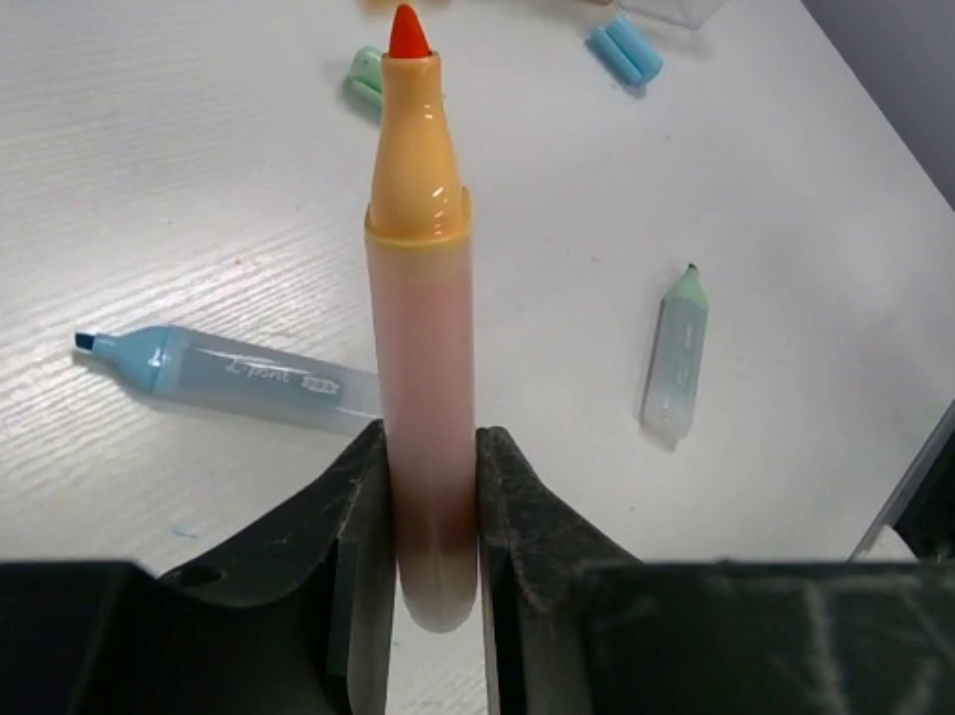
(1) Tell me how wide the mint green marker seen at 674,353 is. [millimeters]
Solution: 25 mm.
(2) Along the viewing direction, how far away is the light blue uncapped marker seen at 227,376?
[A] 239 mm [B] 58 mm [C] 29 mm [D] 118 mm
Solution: [A]
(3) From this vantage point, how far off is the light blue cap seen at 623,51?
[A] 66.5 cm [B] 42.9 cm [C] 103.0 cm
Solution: [B]
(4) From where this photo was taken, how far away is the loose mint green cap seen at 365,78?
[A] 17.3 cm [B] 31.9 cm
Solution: [B]
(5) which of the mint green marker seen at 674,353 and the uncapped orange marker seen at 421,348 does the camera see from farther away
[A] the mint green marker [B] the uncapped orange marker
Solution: [A]
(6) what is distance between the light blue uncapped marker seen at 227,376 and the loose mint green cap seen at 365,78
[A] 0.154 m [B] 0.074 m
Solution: [A]
